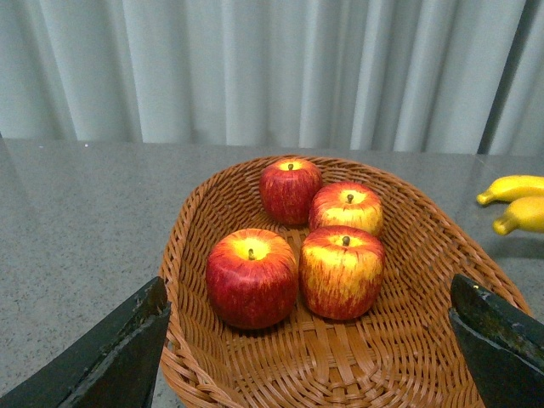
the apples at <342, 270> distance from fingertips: 0.146 m.
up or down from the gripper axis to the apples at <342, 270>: Down.
